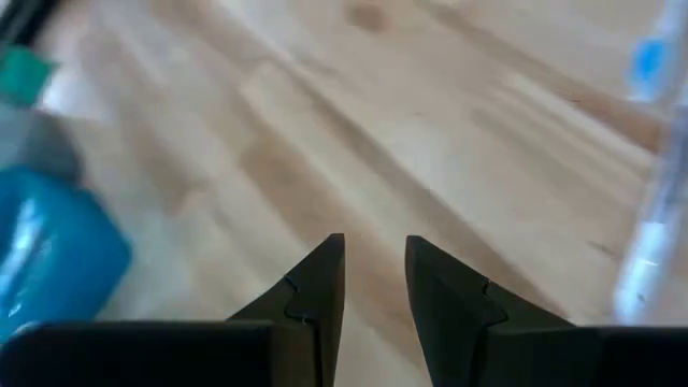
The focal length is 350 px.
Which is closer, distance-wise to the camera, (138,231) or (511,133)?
(511,133)

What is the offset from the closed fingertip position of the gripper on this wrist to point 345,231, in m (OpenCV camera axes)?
(-0.011, 0.005, 0.130)

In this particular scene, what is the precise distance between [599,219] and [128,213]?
375 mm

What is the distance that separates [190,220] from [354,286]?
0.16 metres

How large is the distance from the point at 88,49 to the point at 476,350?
0.53 metres

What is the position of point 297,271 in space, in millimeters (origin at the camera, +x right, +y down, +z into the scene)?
(-11, 17, 81)

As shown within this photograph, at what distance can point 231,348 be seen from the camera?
1.37 inches

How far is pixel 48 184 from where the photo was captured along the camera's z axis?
31.5 centimetres

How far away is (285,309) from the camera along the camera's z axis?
0.06 meters

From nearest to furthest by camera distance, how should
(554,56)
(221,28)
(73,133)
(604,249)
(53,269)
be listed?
(604,249)
(554,56)
(53,269)
(221,28)
(73,133)

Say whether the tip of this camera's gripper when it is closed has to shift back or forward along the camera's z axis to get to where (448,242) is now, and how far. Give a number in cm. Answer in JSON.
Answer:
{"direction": "forward", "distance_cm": 10.2}

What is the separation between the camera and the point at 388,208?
0.757ft

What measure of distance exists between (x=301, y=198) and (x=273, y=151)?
49mm

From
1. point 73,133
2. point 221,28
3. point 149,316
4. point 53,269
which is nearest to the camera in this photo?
point 53,269

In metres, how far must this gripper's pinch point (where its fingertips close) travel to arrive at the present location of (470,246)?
0.12

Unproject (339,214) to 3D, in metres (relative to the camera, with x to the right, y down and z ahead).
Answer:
(-0.005, 0.012, 0.244)

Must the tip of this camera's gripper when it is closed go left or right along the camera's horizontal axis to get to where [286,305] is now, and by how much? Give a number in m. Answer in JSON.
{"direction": "left", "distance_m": 0.021}

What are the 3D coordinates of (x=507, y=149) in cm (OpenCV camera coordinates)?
(9.7, -2.8, 20.8)

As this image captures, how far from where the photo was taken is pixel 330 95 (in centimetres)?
26.6

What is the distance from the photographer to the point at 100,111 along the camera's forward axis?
1.258 feet

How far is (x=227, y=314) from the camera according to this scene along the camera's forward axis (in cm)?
26.5

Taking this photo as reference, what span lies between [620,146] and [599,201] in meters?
0.03

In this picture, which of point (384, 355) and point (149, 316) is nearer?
point (384, 355)

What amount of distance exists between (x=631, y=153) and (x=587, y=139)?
2.1cm

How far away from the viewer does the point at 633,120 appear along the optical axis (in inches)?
7.30

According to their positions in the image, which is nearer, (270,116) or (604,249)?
(604,249)

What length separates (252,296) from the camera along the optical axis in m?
0.26
